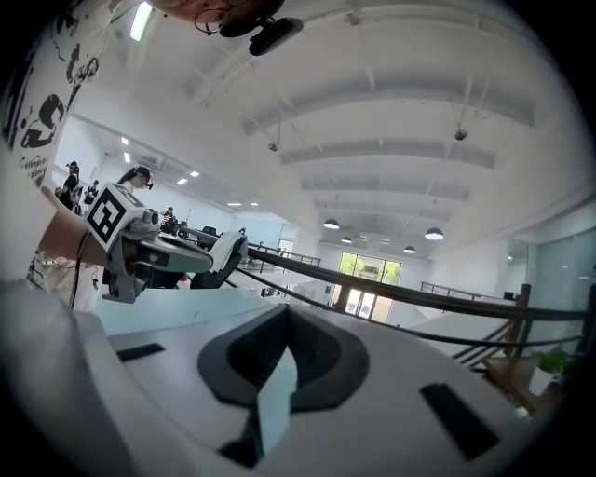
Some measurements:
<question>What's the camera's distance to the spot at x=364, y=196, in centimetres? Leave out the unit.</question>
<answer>482.9</answer>
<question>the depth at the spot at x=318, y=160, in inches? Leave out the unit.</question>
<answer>155.9</answer>
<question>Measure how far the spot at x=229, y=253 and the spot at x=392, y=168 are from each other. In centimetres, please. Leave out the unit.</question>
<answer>453.2</answer>
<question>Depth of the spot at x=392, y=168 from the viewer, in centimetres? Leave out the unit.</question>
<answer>325.8</answer>
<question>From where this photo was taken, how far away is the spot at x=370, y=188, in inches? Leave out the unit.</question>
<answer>167.8</answer>
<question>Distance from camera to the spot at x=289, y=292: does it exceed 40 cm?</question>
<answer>Yes.</answer>
